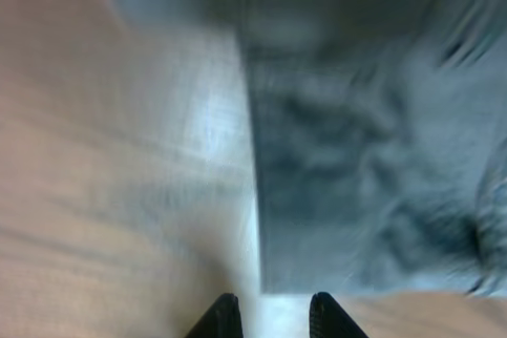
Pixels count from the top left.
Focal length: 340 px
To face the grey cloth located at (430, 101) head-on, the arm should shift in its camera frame up.
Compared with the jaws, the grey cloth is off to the right.
